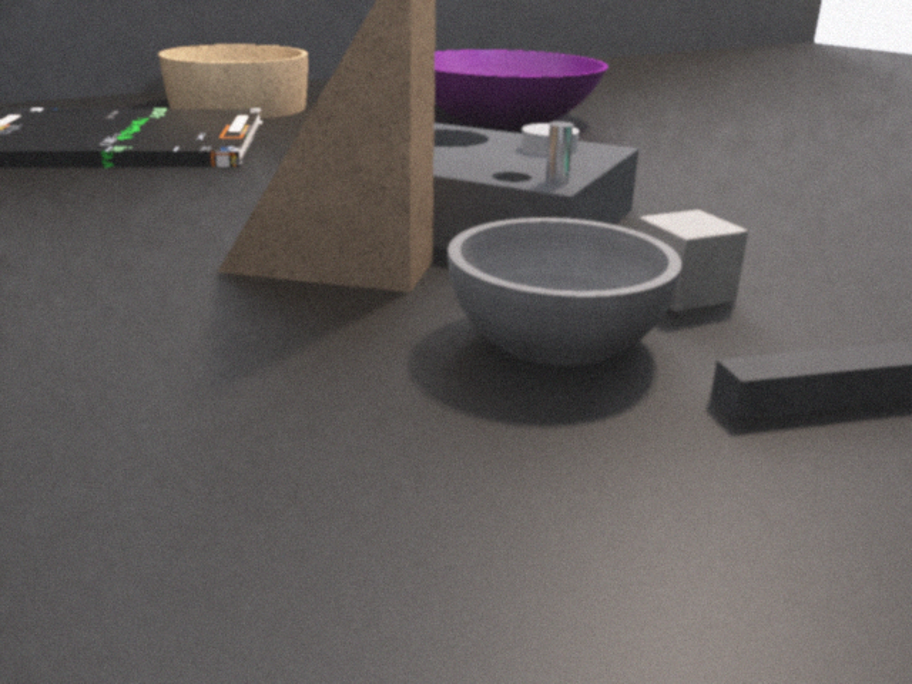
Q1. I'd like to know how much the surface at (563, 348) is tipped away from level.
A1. 56°

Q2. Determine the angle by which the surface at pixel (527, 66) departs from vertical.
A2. 30°

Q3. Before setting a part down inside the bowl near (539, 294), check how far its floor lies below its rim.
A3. 3.7 cm

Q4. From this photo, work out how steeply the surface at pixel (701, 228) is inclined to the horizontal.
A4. 1°

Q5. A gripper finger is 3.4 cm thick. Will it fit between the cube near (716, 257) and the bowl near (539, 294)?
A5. No

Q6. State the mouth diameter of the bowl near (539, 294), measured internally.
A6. 8.7 cm

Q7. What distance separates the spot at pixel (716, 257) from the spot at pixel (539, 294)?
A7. 12.5 cm

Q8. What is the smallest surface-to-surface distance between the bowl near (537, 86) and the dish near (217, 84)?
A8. 10.1 cm

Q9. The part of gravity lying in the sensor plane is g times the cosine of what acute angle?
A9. 25°

